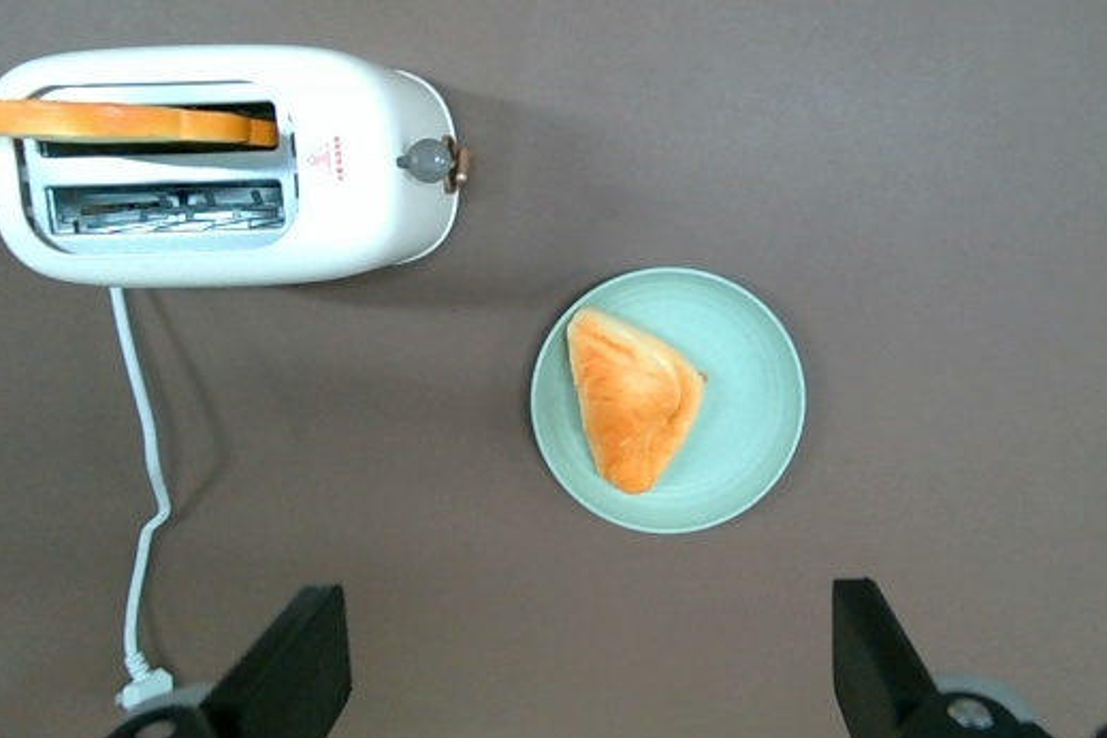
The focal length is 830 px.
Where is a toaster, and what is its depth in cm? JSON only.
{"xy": [353, 193], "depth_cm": 43.9}
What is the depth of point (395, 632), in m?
0.644
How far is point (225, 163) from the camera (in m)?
0.439
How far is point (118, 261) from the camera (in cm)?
44.3
